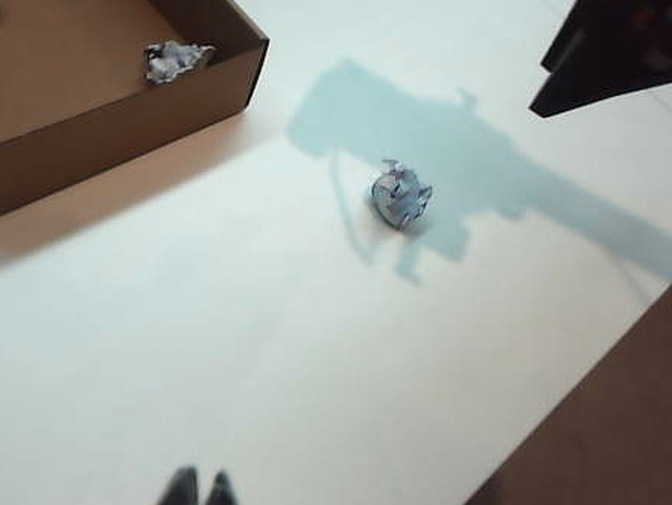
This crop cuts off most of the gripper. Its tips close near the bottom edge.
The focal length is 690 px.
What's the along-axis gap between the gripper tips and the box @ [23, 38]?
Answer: 16.0 inches along the approach axis.
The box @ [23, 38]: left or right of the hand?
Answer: It's left for the box @ [23, 38].
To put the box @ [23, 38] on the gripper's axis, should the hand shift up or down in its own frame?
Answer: It's down.
